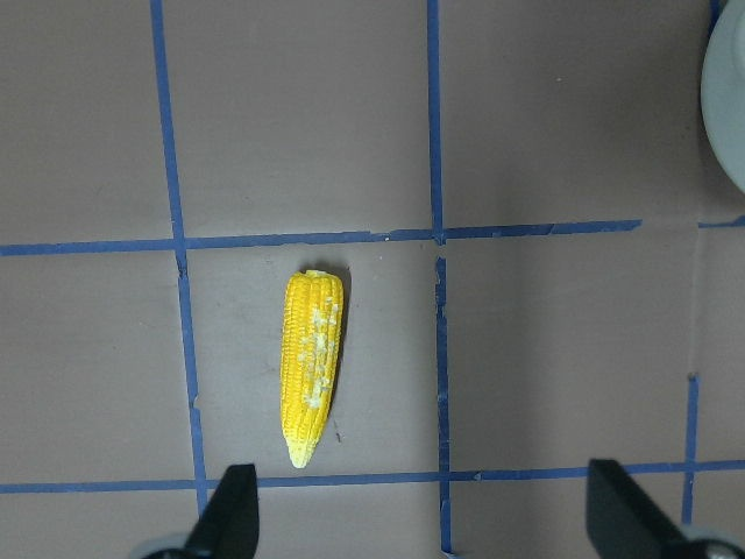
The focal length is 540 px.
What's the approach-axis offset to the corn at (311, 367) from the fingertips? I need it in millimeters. 308
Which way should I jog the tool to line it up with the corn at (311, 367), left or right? left
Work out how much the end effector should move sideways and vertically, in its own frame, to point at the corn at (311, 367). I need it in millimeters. left: 71 and down: 53
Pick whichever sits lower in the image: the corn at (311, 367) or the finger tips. the finger tips
